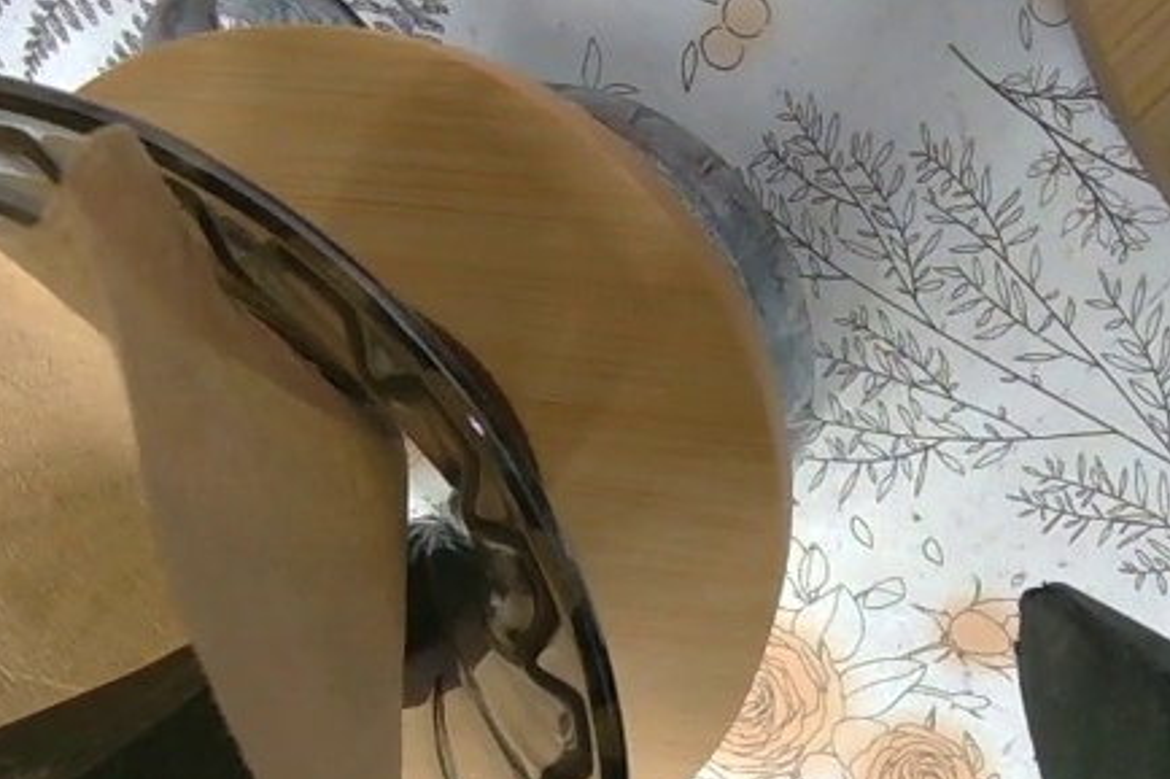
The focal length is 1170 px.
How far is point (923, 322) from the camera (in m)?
0.237
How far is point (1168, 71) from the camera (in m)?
0.087
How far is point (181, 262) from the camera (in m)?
0.082
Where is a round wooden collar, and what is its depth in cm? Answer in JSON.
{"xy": [500, 208], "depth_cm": 13.8}
